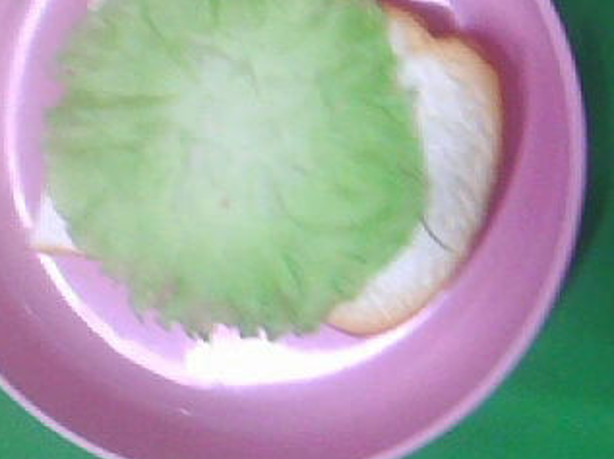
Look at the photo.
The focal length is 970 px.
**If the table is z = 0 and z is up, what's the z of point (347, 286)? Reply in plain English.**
Relative to the table, the height of point (347, 286) is 2.8 centimetres.

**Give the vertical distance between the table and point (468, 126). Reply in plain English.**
Measured up from the table, point (468, 126) is at 2.5 centimetres.

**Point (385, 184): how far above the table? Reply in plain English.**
Measured up from the table, point (385, 184) is at 2.8 centimetres.

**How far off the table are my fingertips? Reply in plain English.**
The tool tip's height over the table is 18.1 centimetres.

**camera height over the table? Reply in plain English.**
The camera is 29.0 centimetres above the table.

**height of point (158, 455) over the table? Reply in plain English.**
Relative to the table, the height of point (158, 455) is 2.9 centimetres.

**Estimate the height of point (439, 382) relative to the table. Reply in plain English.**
Measured up from the table, point (439, 382) is at 1.9 centimetres.

